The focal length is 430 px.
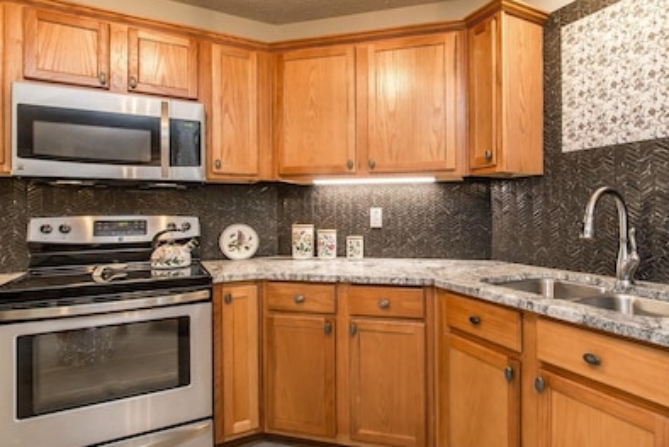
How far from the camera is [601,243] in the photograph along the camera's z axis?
5.95 ft

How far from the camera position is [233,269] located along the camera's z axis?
240 centimetres

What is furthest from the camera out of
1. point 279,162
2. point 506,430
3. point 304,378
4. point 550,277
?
point 279,162

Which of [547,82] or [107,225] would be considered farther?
[107,225]

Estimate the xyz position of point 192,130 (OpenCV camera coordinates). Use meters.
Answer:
(-0.74, -0.51, 2.44)

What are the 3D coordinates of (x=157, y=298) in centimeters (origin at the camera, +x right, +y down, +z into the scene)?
(-76, 33, 207)

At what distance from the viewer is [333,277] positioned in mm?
2177

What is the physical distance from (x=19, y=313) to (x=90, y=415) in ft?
1.63

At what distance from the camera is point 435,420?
2028mm

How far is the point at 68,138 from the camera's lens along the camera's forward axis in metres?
2.22

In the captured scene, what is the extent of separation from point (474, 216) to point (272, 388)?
4.87ft

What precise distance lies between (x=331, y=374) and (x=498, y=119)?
4.98 feet

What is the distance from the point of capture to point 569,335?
4.21 feet

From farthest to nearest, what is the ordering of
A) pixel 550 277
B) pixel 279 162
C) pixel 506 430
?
1. pixel 279 162
2. pixel 550 277
3. pixel 506 430

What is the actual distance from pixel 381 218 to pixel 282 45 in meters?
1.21

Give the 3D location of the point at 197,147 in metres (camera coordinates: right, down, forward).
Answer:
(-0.71, -0.42, 2.45)

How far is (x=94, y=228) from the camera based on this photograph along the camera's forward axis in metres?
2.49

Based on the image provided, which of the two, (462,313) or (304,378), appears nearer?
(462,313)

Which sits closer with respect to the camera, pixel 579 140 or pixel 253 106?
pixel 579 140

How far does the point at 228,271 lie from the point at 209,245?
56 centimetres

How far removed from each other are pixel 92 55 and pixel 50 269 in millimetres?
1096

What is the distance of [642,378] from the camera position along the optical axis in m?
1.06

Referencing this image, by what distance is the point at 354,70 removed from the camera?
8.19ft
